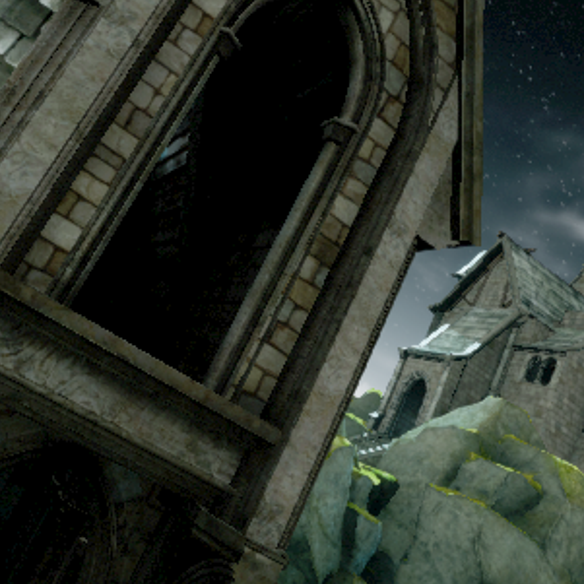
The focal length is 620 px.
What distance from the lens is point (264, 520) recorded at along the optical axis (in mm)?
6255

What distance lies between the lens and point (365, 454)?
122ft

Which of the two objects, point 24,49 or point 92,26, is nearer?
point 92,26

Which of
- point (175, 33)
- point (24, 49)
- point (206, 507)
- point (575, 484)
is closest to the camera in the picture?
point (175, 33)

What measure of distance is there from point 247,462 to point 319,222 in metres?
2.55

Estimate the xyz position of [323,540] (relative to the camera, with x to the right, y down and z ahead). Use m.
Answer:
(0.90, 8.33, 23.04)

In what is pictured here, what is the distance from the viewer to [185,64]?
236 inches

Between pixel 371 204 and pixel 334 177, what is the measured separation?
0.51m

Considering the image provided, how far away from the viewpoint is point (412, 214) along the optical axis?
7.07m

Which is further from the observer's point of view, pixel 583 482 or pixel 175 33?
pixel 583 482

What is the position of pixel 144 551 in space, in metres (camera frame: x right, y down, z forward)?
(-1.61, 2.74, 6.95)

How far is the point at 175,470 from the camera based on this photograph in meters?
6.07

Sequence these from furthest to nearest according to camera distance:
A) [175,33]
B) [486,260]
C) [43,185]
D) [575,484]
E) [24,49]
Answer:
[486,260]
[575,484]
[24,49]
[175,33]
[43,185]

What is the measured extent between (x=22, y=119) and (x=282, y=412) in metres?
3.77

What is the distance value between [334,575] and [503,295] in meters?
25.7

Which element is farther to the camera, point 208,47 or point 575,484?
point 575,484

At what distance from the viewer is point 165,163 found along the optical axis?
13112mm

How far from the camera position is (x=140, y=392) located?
230 inches

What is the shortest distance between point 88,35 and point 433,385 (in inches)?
1443

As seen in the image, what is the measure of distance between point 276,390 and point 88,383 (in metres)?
1.90

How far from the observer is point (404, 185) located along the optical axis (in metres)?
7.03

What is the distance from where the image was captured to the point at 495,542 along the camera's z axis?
80.9 ft

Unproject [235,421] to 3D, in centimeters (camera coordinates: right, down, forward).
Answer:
(-56, 121, 614)
